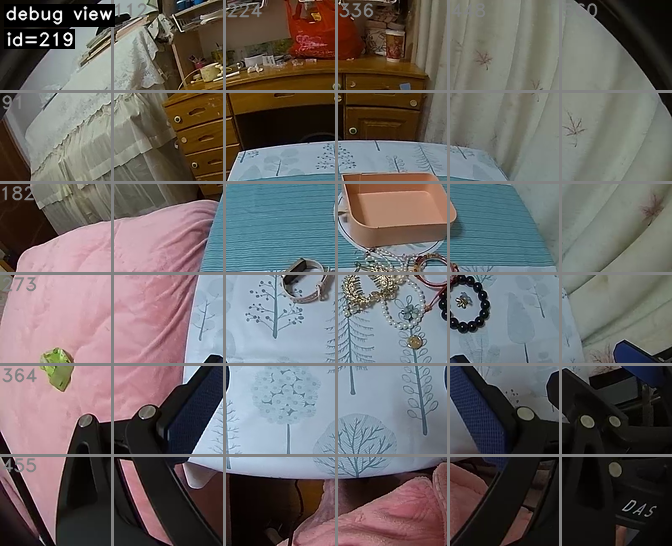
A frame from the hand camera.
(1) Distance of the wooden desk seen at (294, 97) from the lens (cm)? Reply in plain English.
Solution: Estimated at 86.6 centimetres.
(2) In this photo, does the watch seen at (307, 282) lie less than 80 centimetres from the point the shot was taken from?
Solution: Yep
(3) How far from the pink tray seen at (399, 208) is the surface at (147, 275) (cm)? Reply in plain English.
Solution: The distance is about 62.1 centimetres.
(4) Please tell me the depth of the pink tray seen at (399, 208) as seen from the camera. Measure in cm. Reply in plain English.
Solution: About 44.1 centimetres from the camera.
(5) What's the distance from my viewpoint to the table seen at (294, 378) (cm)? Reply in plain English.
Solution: 31.1 centimetres or so.
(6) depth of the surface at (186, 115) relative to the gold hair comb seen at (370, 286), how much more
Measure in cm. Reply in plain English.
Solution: That's about 49.2 centimetres.
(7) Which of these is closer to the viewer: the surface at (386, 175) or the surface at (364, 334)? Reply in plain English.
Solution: Going with the surface at (364, 334).
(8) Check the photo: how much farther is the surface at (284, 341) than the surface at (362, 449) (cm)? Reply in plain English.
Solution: Estimated 7.1 centimetres.
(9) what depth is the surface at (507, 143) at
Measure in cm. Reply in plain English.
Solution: 49.8 centimetres.
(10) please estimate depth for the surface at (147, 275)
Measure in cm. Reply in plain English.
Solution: I'd say 54.3 centimetres.
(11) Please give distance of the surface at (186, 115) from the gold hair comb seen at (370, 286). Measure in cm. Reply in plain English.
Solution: They're about 118.4 centimetres apart.
